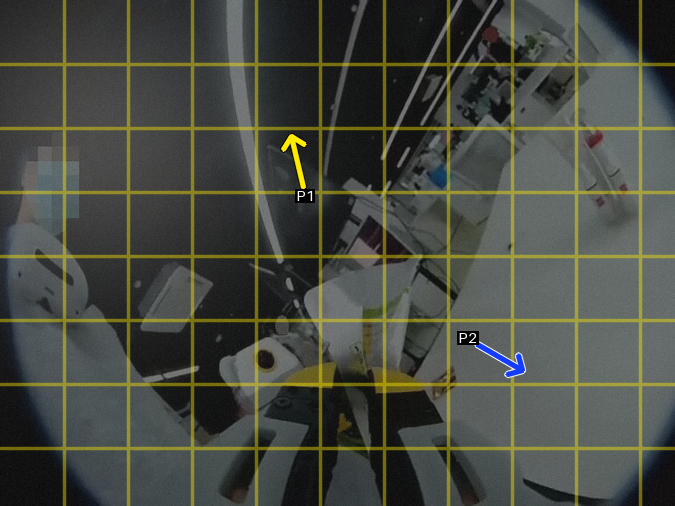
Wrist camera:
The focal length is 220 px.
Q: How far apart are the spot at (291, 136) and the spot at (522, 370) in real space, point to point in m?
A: 3.16
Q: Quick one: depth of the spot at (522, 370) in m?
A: 0.23
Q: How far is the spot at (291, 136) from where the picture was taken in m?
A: 2.55
